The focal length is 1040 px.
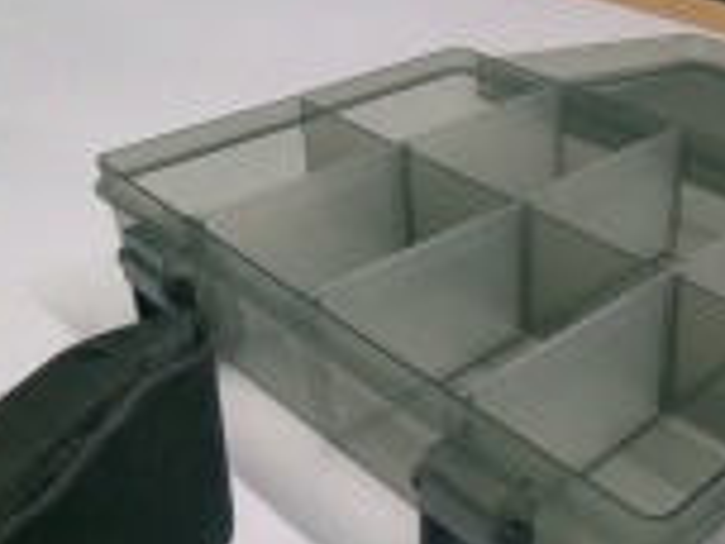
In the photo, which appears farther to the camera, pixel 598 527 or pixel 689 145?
pixel 689 145

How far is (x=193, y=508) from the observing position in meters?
0.088

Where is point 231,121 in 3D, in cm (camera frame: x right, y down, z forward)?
(-3.5, -4.3, 31.0)

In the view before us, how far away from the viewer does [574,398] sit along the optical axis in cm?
21.2

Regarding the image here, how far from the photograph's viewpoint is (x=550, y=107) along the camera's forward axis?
1.044 feet

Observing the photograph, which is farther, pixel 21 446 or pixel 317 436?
pixel 317 436

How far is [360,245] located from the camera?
292 mm

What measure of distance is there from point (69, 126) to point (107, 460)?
1.168 ft

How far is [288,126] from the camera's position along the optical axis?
0.318 metres

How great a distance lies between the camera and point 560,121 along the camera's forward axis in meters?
0.323

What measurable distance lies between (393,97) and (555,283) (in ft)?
0.349

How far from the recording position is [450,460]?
0.190 meters

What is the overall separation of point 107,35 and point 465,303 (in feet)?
1.007

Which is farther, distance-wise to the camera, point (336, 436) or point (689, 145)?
point (689, 145)

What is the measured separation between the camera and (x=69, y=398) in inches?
3.19

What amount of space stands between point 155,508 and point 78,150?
0.332 m

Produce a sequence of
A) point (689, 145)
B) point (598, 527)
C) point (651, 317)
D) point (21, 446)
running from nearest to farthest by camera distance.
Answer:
point (21, 446) → point (598, 527) → point (651, 317) → point (689, 145)

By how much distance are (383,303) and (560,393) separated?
48 millimetres

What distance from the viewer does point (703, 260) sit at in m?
0.224

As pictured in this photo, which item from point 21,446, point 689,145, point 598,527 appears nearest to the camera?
point 21,446

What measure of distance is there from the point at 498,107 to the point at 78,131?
0.177m

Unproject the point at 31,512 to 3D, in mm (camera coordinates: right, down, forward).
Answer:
(-20, 15, 69)

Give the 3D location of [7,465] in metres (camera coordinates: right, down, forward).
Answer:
(-0.022, 0.012, 0.072)
